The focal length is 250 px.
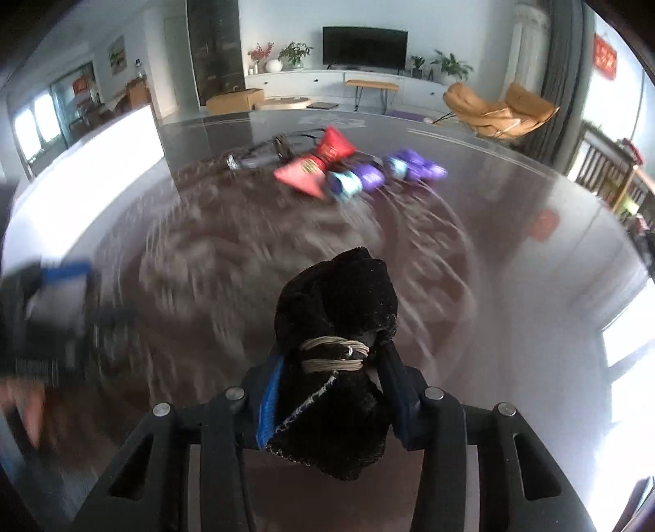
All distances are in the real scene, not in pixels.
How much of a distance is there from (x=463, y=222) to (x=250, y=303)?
0.169m

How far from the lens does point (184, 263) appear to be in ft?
0.482

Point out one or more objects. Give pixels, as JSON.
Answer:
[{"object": "glasses", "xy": [266, 154]}]

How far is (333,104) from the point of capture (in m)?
2.216

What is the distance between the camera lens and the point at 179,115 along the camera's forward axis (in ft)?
8.351

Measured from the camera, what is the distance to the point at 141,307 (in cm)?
12.4

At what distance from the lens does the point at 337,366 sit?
8.2 cm

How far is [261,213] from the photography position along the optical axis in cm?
18.0

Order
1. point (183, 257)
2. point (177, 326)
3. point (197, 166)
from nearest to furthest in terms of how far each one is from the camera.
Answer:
point (177, 326), point (183, 257), point (197, 166)

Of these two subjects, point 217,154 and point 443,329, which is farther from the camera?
point 217,154

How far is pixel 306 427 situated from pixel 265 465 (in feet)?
0.124

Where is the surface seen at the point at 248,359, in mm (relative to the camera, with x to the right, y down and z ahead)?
(-40, 37, 113)

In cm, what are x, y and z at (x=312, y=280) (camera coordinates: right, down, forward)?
(-0.8, -0.1, 10.0)

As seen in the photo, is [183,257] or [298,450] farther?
[183,257]

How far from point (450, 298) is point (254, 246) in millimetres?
126

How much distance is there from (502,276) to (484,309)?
3.6cm

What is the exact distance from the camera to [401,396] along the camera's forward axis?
0.235 ft

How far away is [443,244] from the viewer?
0.165 m
